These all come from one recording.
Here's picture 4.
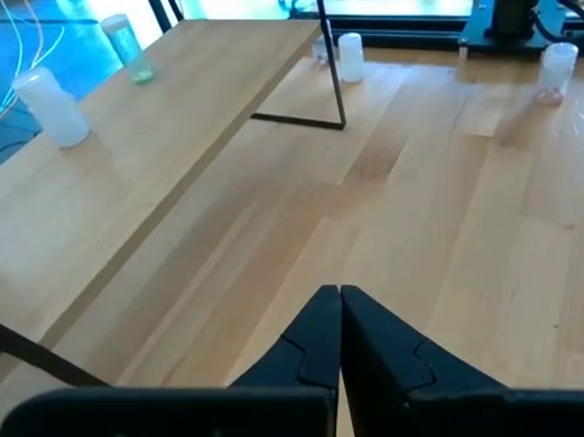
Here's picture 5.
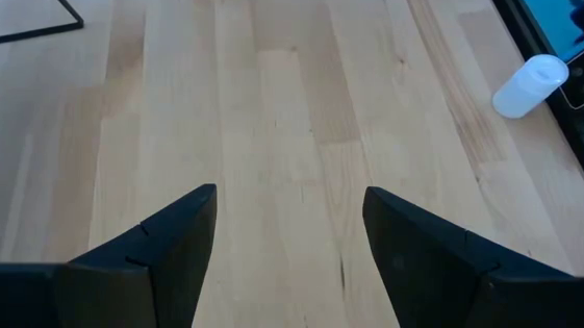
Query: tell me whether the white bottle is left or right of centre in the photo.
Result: Right
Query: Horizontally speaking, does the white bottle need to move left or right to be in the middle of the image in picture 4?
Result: Right
